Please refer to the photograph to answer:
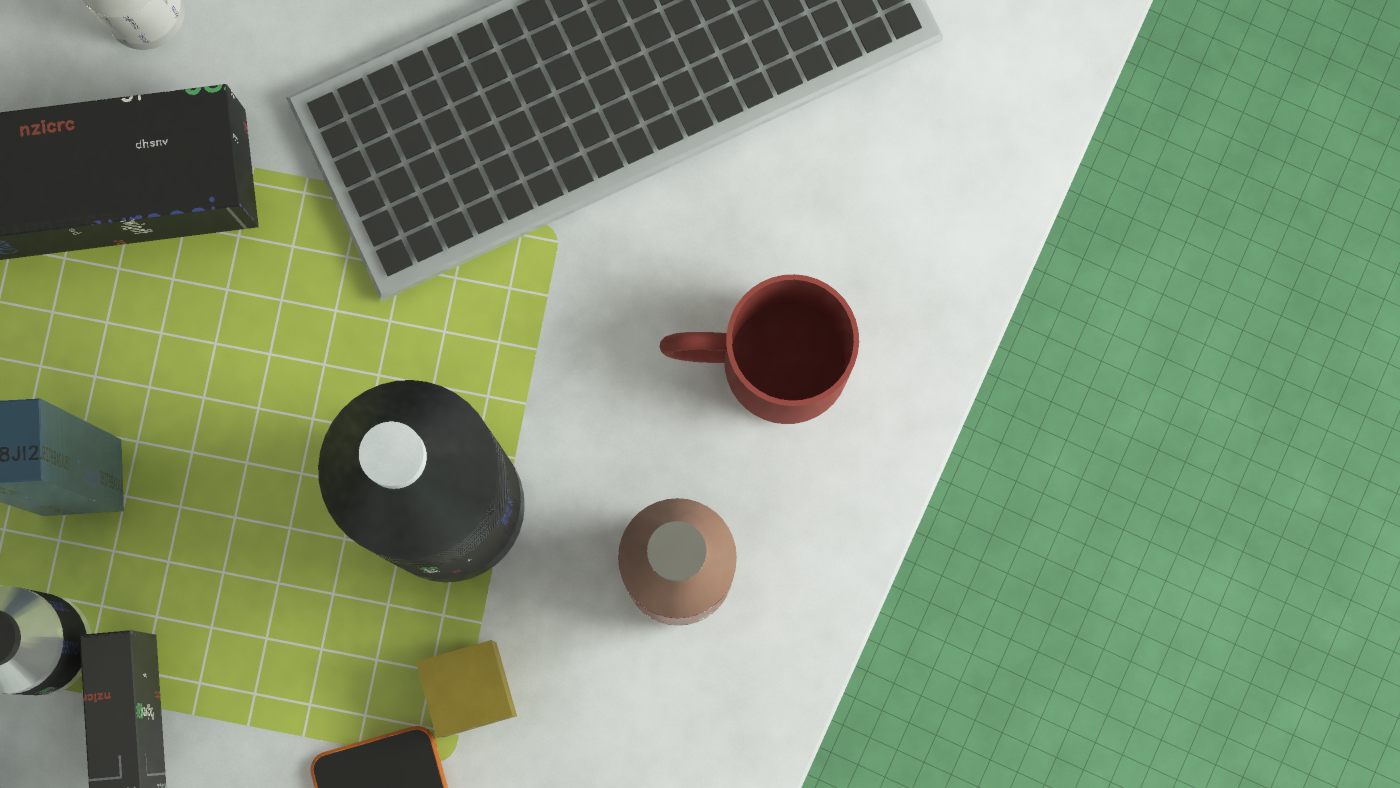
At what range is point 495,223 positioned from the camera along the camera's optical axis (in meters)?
1.642

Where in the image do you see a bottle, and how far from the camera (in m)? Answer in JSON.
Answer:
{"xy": [677, 561], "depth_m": 1.451}

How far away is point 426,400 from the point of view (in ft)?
4.571

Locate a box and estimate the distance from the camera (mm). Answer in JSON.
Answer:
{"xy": [57, 461], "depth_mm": 1471}

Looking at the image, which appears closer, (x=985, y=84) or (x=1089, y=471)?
(x=985, y=84)

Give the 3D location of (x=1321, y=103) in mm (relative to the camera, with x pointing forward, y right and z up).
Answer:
(2369, 512, 239)

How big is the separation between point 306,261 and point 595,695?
0.300m

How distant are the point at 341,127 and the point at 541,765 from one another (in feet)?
1.252

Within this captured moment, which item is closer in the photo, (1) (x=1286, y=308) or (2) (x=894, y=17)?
(2) (x=894, y=17)

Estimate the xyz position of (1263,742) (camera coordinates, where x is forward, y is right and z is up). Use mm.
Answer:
(2308, 453, -280)

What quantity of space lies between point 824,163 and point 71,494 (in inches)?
18.45

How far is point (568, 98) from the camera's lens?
165.1 centimetres

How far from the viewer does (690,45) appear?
1655 millimetres

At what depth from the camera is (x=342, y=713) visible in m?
1.627

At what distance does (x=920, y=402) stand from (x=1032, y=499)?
0.701 meters

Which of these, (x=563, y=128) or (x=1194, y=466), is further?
(x=1194, y=466)

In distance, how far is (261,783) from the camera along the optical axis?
1.622 metres

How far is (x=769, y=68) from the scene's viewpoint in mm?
1653

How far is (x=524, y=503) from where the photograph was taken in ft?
5.381
